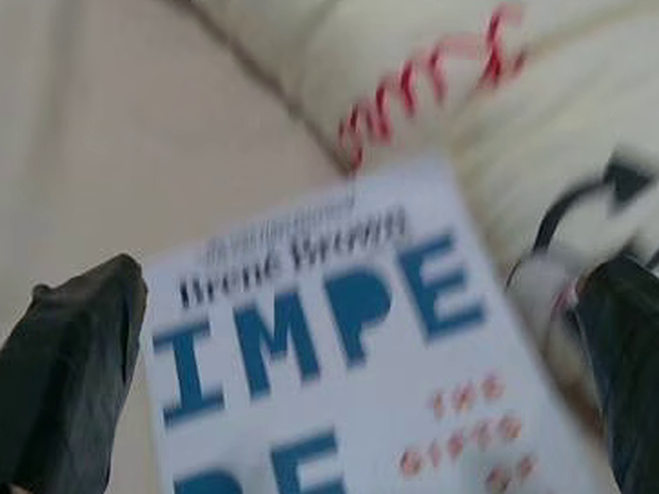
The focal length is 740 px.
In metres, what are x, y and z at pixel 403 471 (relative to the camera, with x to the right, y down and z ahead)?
(0.025, 0.075, 0.256)

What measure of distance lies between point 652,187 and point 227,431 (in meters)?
0.173

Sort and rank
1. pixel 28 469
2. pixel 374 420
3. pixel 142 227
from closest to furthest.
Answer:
1. pixel 28 469
2. pixel 374 420
3. pixel 142 227

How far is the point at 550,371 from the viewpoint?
10.61 inches

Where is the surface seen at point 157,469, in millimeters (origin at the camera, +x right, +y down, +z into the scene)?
(-65, 84, 282)

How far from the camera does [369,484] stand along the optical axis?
0.842 ft

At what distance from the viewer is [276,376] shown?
28.4cm

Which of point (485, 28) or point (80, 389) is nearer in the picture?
point (80, 389)

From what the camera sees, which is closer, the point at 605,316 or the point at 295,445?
the point at 605,316

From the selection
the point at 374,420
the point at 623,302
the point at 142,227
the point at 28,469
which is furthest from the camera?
the point at 142,227

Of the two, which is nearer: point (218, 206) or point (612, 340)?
point (612, 340)

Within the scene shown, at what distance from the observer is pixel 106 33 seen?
0.419 meters

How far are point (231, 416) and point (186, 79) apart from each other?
20.3 centimetres

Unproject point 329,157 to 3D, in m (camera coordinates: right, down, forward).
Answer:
(0.000, -0.046, 0.372)

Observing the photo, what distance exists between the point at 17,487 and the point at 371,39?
27.4 centimetres

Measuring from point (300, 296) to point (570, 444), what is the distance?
0.112 metres

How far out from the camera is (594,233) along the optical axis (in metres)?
0.258

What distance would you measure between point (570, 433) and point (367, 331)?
0.079m

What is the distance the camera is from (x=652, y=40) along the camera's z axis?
0.282m

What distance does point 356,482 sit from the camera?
0.258 m

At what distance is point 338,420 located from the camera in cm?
27.0

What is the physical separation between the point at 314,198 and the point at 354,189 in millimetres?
18

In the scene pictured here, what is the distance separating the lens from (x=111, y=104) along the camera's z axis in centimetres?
38.9
